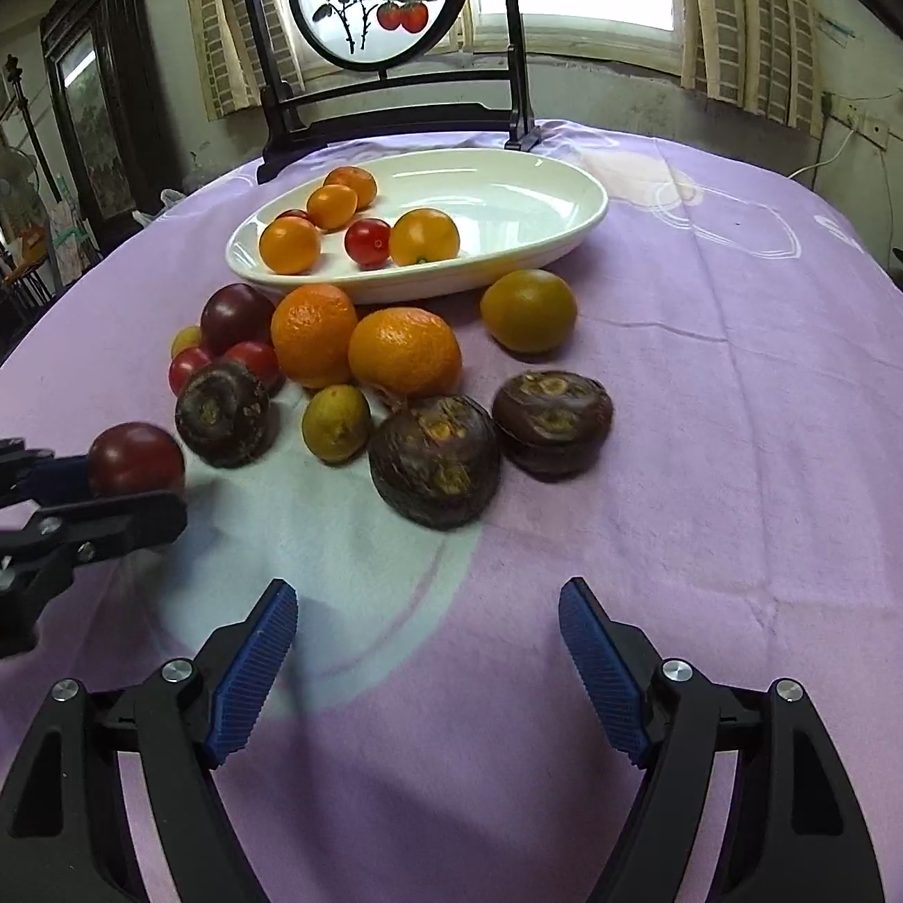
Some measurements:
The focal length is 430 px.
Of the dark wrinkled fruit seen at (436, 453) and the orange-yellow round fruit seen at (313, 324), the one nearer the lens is the dark wrinkled fruit.
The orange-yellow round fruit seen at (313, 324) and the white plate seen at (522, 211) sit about 19.2 centimeters from each other.
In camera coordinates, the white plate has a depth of 25.4 centimeters.
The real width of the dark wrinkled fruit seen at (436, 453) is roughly 4.0 centimeters.
